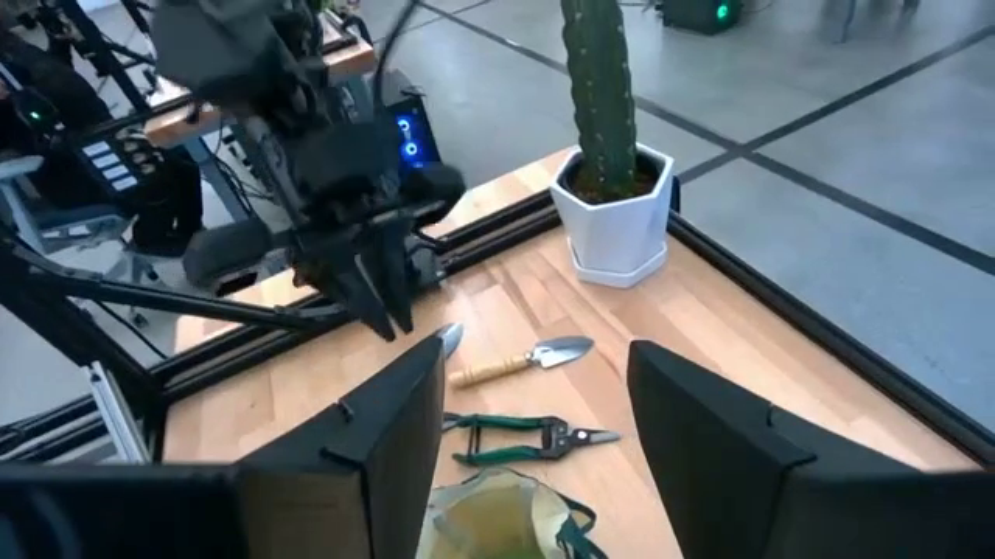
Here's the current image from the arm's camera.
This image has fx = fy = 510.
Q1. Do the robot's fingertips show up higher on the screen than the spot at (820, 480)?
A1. Yes.

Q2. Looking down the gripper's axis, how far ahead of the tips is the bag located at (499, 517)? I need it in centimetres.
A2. Roughly 18.2cm.

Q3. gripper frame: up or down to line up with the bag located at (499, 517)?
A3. Down.

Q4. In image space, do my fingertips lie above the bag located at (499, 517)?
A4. Yes.

